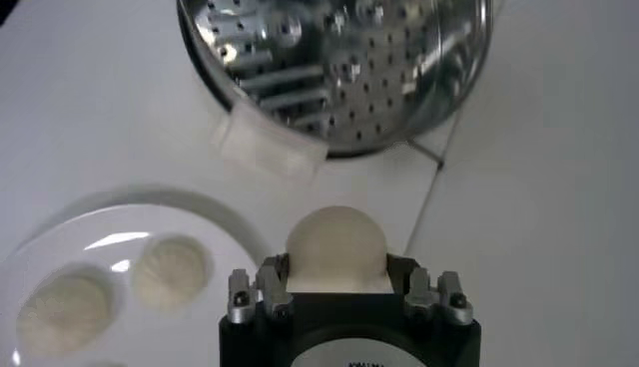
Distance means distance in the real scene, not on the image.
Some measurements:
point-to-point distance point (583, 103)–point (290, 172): 72 cm.
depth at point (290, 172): 28 cm.
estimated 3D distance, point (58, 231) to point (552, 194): 78 cm.
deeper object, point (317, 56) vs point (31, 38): Point (31, 38).
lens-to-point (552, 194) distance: 63 cm.
